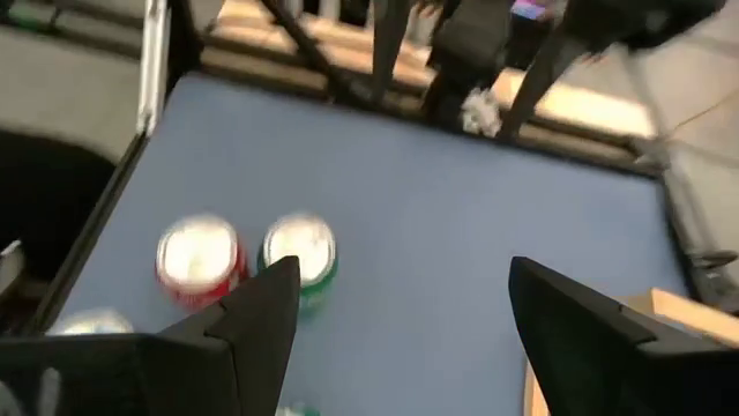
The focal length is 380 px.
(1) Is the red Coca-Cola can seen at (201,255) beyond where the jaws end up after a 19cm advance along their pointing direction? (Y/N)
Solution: N.
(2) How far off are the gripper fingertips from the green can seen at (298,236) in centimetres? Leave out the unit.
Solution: 18.7
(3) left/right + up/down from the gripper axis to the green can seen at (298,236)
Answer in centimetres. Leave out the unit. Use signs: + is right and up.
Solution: (-6.6, -6.3)
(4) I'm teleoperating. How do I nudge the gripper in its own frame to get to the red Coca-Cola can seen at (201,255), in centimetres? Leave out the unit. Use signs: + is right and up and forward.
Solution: (-12.8, -6.4, 13.5)
